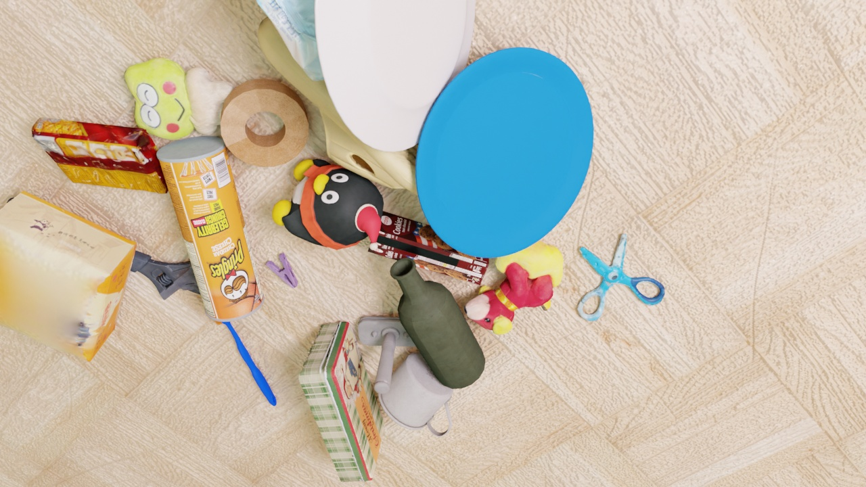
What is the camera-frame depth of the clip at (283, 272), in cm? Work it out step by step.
Edge pixels: (278, 255), (297, 286)
Actual size across the line of sight ≈ 4.7 cm
Apparent size = √((297 - 278)² + (286 - 255)²) = 36 px
Focal length ≈ 620 px
Distance from the camera = focal length × actual size / apparent size = 620 × 4.7 / 36 = 80.9 cm
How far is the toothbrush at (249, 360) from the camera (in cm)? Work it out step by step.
Edge pixels: (225, 321), (275, 405)
Actual size across the line of sight ≈ 14.0 cm
Apparent size = √((275 - 225)² + (405 - 321)²) = 98 px
Distance from the camera = focal length × actual size / apparent size = 620 × 14.0 / 98 = 88.6 cm
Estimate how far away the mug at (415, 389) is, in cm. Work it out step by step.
Edge pixels: (392, 373), (448, 429)
Actual size across the line of sight ≈ 10.9 cm
Apparent size = √((448 - 392)² + (429 - 373)²) = 79 px
Distance from the camera = focal length × actual size / apparent size = 620 × 10.9 / 79 = 85.5 cm
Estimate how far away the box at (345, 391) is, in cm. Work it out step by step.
Edge pixels: (317, 333), (371, 479)
Actual size across the line of sight ≈ 21.3 cm
Apparent size = √((371 - 317)² + (479 - 333)²) = 156 px
Distance from the camera = focal length × actual size / apparent size = 620 × 21.3 / 156 = 84.7 cm
